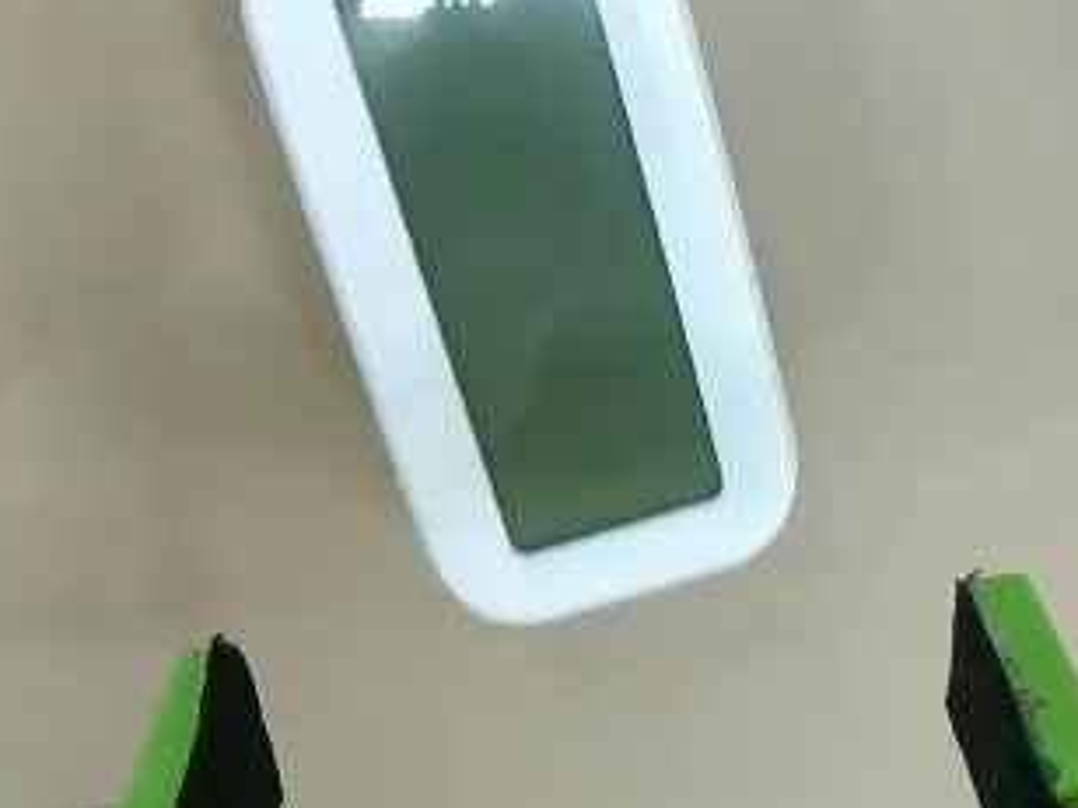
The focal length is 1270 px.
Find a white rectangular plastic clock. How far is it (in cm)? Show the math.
Pixel: (467, 12)
Endpoints: (332, 280), (727, 171)
Apparent size = √((727 − 332)² + (280 − 171)²) = 410 px
Physical size ≈ 6.9 cm
Depth = focal length × physical size ÷ apparent size = 1270 × 6.9 ÷ 410 = 21.4 cm
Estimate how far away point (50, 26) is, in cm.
24.1
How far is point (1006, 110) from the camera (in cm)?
26.1
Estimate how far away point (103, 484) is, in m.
0.269
